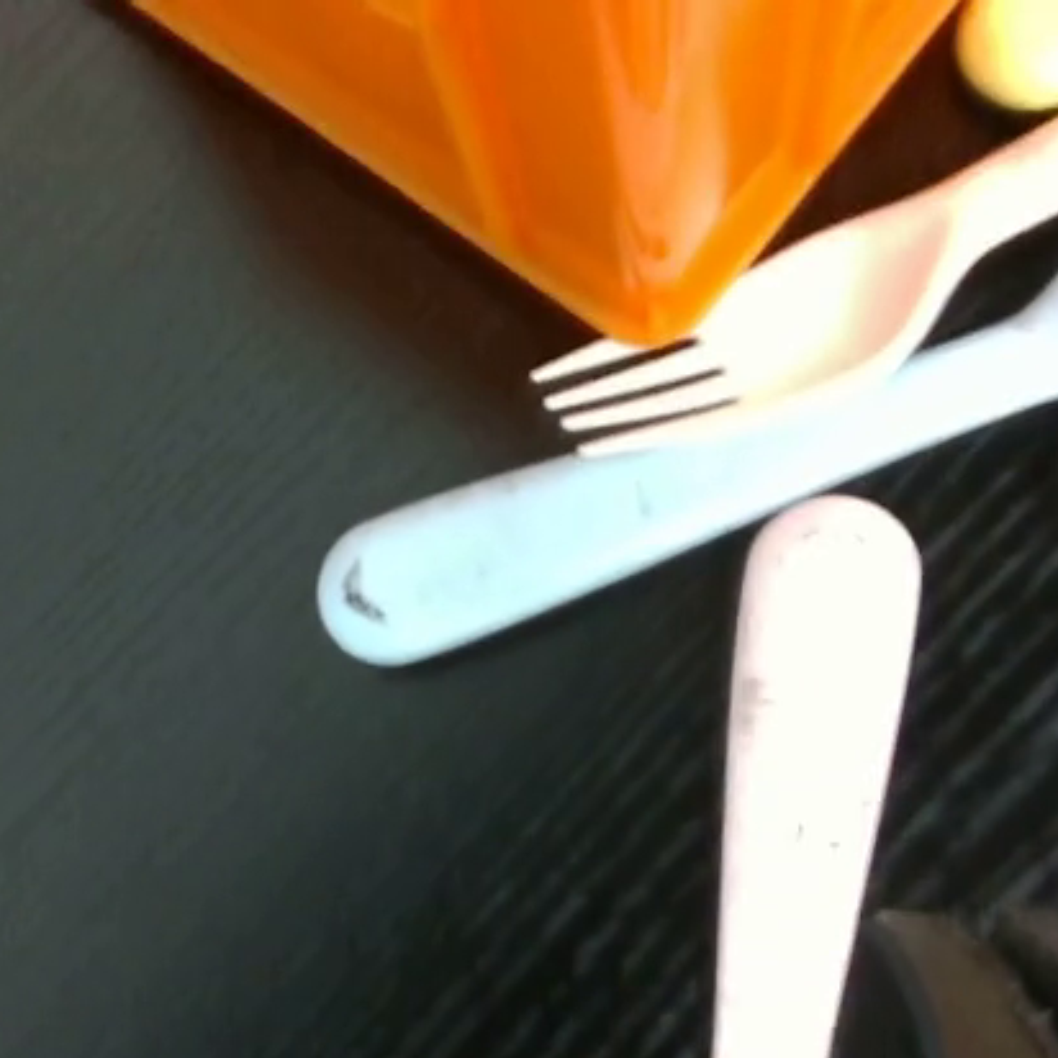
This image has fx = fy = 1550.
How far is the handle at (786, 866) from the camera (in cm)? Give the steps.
Actual size ≈ 1.9 cm
Opposite edges: (723, 857), (865, 878)
Size in the image = √((865 − 723)² + (878 − 857)²) = 144 px
Depth = focal length × actual size ÷ size in the image = 1550 × 1.9 ÷ 144 = 20.5 cm
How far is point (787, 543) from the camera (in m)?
0.223
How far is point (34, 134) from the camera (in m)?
0.268
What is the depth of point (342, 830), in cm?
23.6
